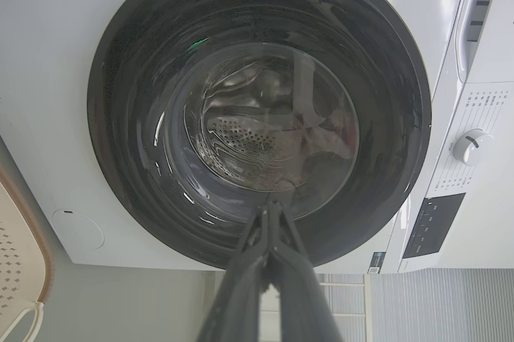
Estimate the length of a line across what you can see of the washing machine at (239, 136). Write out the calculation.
True span ≈ 82.9 cm
Opposite edges: (2, 136), (497, 136)
Span in pixels = 497 - 2 = 495 px
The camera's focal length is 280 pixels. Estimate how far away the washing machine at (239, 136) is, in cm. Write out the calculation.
Depth = focal length × true span / span in pixels = 280 × 82.9 / 495 = 46.9 cm
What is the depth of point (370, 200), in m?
0.46
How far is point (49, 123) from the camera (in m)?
0.44
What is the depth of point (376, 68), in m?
0.35
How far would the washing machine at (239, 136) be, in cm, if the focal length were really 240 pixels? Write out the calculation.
Depth = focal length × true span / span in pixels = 240 × 82.9 / 495 = 40.2 cm
